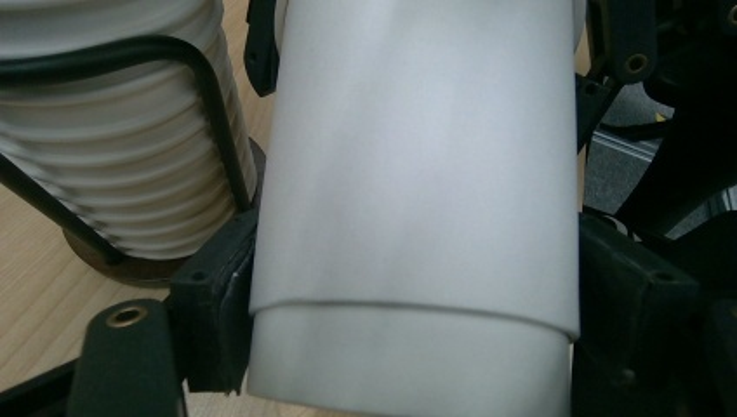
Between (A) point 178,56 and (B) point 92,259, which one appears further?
(B) point 92,259

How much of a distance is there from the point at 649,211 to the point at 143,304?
544 mm

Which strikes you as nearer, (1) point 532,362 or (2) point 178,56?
(1) point 532,362

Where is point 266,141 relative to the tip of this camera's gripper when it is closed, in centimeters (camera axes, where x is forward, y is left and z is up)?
(13.2, 7.6, 5.1)

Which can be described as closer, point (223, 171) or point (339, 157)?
point (339, 157)

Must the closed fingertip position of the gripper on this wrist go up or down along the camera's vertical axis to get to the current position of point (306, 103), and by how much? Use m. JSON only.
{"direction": "up", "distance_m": 0.027}

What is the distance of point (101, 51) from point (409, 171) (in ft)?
0.282

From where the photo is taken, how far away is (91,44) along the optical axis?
93mm

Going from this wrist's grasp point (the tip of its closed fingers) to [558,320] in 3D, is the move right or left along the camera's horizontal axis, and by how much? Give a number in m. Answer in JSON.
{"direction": "right", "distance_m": 0.022}

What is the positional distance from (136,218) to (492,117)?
146mm

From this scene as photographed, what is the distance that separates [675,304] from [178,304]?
8.6 centimetres

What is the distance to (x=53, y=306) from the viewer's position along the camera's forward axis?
17.8 cm

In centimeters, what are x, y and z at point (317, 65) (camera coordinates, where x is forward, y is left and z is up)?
(6.8, 0.9, 2.6)

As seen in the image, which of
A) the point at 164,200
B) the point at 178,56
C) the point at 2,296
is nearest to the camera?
the point at 178,56

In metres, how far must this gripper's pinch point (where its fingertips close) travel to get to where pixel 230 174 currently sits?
0.087

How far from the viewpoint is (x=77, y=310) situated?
0.178 metres

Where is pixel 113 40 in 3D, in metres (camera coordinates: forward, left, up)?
(0.095, 0.065, 0.043)

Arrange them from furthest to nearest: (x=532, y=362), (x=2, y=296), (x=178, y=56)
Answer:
(x=2, y=296) > (x=178, y=56) > (x=532, y=362)

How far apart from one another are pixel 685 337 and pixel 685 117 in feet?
1.312

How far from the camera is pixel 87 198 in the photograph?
0.138 meters

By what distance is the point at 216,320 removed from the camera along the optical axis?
0.218ft

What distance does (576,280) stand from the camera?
6.8 cm

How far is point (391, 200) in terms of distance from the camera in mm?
61

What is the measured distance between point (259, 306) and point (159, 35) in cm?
8.1

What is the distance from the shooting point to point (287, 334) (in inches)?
2.49

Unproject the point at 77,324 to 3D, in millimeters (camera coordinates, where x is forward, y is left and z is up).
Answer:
(175, 137, -54)

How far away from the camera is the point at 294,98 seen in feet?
0.232
